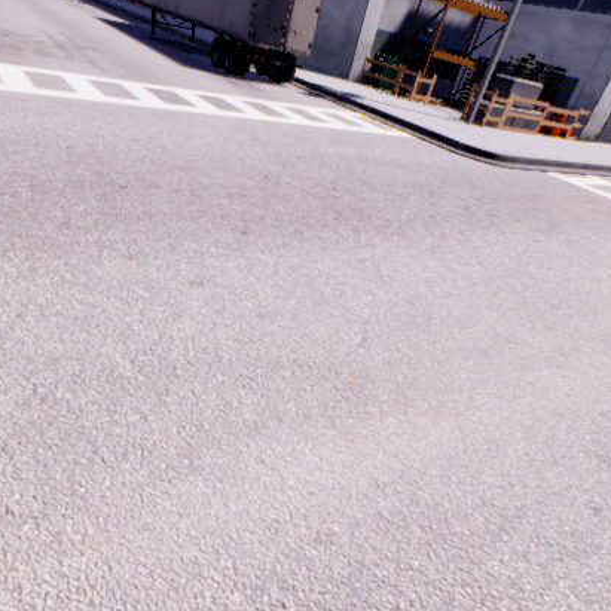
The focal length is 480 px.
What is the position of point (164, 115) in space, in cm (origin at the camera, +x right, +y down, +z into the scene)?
(-306, -402, 1043)

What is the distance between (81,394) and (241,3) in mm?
18707

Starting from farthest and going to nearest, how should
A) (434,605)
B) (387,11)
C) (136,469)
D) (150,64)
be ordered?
(387,11), (150,64), (136,469), (434,605)

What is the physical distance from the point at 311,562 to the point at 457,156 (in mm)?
13909

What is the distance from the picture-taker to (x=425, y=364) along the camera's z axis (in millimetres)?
4234

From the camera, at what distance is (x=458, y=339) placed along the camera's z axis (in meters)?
4.79

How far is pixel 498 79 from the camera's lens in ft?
68.5

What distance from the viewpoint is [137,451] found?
2632 millimetres

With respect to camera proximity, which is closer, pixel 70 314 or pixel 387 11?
pixel 70 314

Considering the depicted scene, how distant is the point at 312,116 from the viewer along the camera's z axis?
14.8 m

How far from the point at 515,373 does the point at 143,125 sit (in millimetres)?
8015

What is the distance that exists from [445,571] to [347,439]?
980 mm

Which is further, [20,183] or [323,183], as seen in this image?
[323,183]

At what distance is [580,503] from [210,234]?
14.3ft

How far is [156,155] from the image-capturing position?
778 centimetres

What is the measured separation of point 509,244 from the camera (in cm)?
802

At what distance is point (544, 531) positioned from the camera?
9.51 ft

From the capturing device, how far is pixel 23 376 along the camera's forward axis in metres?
2.91

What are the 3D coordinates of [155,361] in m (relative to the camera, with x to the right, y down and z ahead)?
(-1.10, 0.42, 3.36)

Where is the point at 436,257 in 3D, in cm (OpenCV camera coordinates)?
(174, -61, 668)

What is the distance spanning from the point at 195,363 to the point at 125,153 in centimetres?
526

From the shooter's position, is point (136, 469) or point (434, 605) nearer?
point (434, 605)

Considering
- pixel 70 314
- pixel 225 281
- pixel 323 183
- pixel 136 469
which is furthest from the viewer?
pixel 323 183
